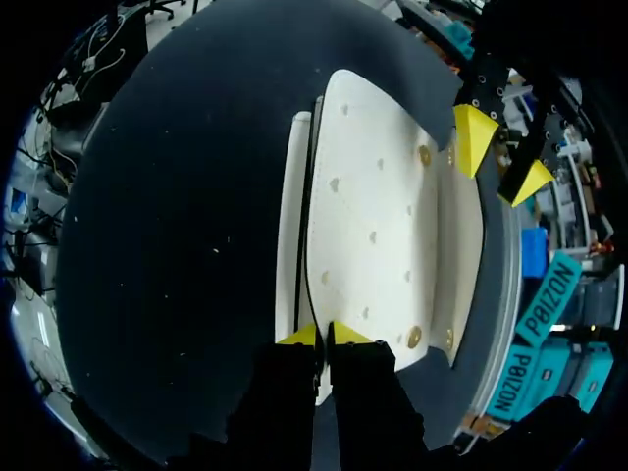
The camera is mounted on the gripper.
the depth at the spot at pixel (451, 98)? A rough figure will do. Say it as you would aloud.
Thirty centimetres
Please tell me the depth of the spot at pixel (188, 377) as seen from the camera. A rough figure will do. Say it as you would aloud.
Ten centimetres
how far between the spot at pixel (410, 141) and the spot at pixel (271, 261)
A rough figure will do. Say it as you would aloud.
Fifteen centimetres
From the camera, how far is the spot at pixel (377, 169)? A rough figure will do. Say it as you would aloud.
Thirteen centimetres
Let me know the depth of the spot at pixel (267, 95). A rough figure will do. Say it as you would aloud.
Thirteen centimetres
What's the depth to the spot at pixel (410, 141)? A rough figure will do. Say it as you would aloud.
Fifteen centimetres
